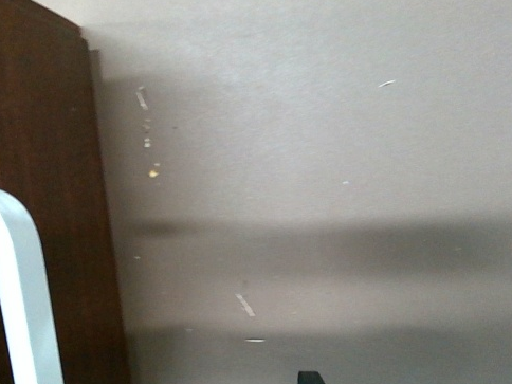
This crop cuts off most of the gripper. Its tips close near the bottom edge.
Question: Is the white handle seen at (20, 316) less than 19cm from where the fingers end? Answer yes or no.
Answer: Yes.

